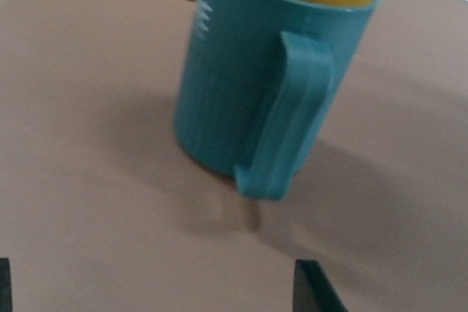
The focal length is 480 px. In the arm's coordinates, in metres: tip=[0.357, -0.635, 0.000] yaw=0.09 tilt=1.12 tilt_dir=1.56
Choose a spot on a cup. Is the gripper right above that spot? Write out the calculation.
Cup: pixel (265, 82)
Spot straight below the gripper: (148, 304)
Gap right in the image ≈ 0.037 m
Gap up in the image ≈ 0.070 m
Image right, in the arm's axes = (cos(yaw), sin(yaw)) = (cos(0.09), sin(0.09)) = (0.996, 0.090)
Image up, in the arm's axes = (-sin(yaw), cos(yaw)) = (-0.090, 0.996)
Move = gap right × image right + gap up × image up = 0.037 × (0.996, 0.090) + 0.070 × (-0.090, 0.996) = (0.031, 0.073) m
Target = tip + move = (0.357, -0.635) + (0.031, 0.073) = (0.388, -0.562) m
Length of the move = √(0.031² + 0.073²) = 0.079 m
Lined up (within 0.02 m)? 0.079 ≥ 0.02, so no
